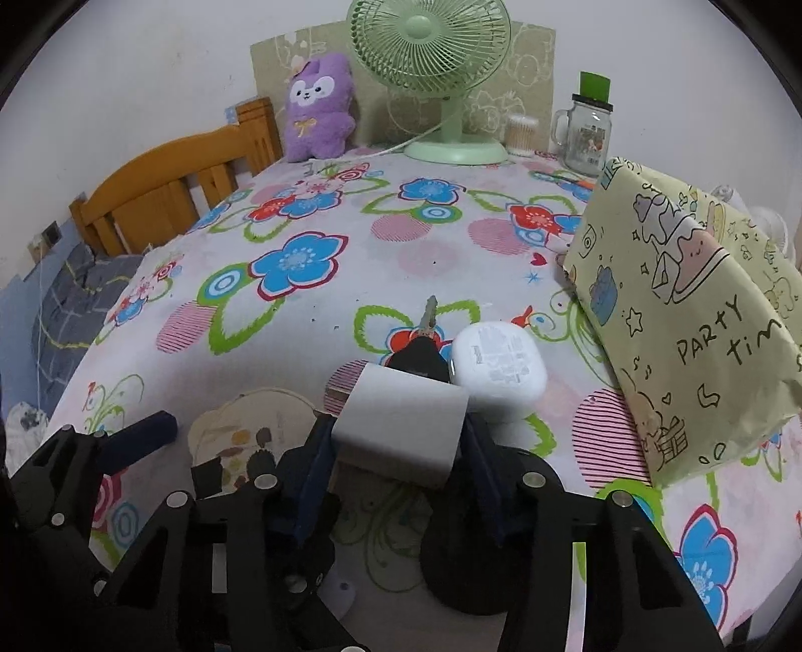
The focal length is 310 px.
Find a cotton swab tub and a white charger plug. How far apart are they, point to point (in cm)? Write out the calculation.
Cotton swab tub: at (521, 132), depth ≈ 40.9 cm
White charger plug: at (406, 416), depth ≈ 11.1 cm
Offset in the image plane ≈ 44.3 cm
Depth offset = 40.9 - 11.1 = 29.8 cm
Straight-line distance = √(offset in the image plane² + depth offset²) = √(44.3² + 29.8²) = 53.4 cm
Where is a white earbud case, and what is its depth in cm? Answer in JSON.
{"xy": [498, 371], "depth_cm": 12.9}
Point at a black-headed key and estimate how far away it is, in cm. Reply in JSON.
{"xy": [426, 326], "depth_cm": 17.7}
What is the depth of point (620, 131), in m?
0.398
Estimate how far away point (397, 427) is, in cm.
10.8
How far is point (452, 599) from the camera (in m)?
0.083
